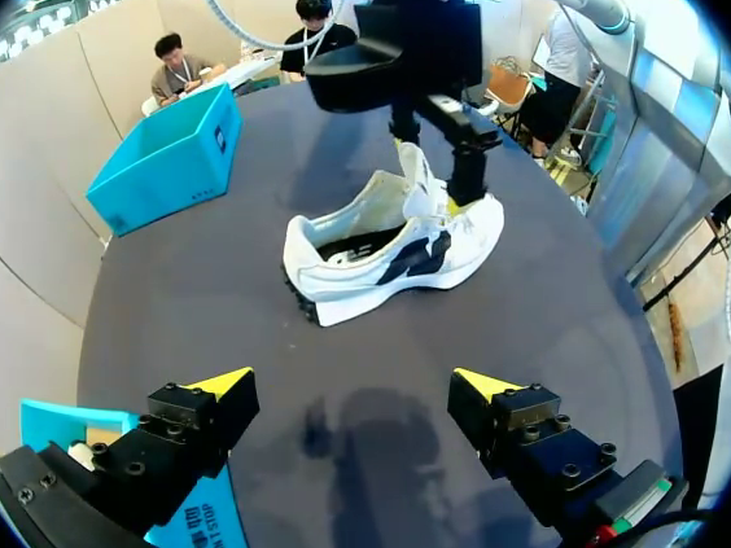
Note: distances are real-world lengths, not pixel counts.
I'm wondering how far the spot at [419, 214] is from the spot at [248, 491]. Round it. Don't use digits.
Thirty-four centimetres.
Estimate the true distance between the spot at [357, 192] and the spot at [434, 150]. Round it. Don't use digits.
Twenty centimetres.
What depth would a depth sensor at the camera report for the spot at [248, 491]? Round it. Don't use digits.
Twenty centimetres.
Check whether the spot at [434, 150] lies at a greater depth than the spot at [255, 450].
Yes.
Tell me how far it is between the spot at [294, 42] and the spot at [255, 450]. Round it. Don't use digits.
One hundred ninety-four centimetres.
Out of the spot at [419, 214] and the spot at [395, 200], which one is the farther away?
The spot at [395, 200].
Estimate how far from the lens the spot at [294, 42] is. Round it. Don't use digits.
One hundred twenty-two centimetres.
